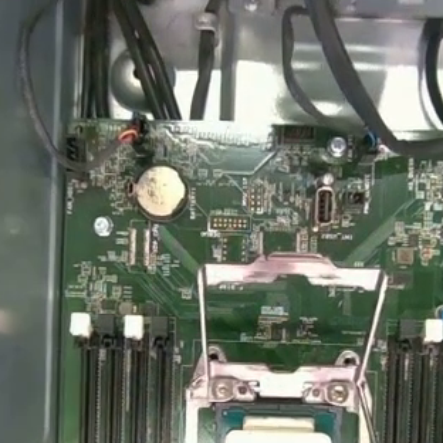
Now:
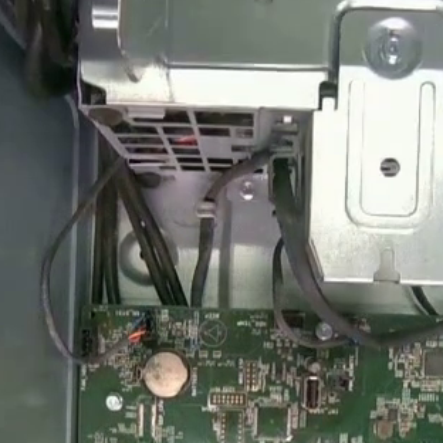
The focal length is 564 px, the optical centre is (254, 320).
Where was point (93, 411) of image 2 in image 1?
[79, 237]
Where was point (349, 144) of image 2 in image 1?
out of view
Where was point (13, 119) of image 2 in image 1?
out of view
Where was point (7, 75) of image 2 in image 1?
out of view
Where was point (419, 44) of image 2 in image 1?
out of view
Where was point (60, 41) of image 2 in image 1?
out of view
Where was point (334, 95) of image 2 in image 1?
out of view
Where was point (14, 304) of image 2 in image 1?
out of view
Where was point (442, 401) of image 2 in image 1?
out of view
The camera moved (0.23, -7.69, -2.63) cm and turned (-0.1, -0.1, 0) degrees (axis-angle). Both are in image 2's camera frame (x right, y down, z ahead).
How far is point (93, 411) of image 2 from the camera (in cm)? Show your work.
In image 1: (79, 237)
Lens distortion: small
Without the rotation = (79, 237) rotated by (0.1, 0.1, 0) degrees = (80, 236)
Disparity in y = 236 − 411 = -175 px
Pixels from centre = 236 − 320 = -84 px
Depth = (focal length × move down − pixels from centre × move ahead) ÷ disparity = (564 × (-7.69) − (-84) × (-2.63)) ÷ (-175) = (-4337.16 − 220.92) ÷ (-175) = -4558.08 ÷ (-175) = 26.0 cm
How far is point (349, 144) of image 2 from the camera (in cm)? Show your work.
In image 1: out of view, so can't triangulate
Depth ≈ 17.4 cm
